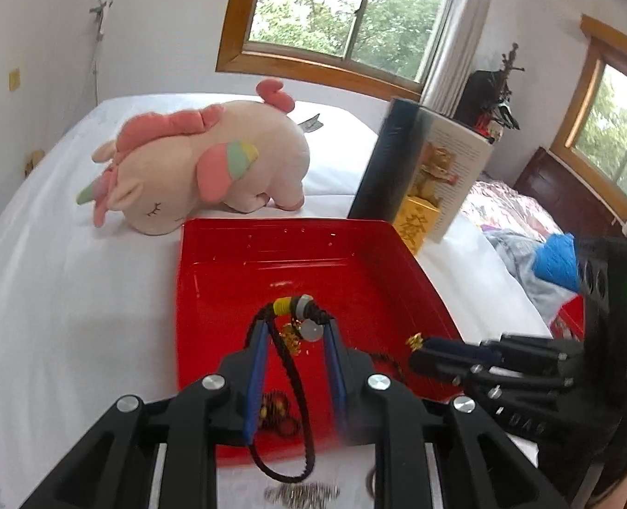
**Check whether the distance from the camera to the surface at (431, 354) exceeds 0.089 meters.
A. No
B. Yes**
B

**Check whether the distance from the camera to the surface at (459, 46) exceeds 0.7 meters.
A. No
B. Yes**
B

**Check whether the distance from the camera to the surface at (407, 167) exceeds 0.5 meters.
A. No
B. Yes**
A

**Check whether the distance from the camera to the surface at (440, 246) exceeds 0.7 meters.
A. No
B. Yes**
A

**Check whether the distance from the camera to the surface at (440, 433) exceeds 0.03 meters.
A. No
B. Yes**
B

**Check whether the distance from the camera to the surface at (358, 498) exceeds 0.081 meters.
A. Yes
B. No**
A

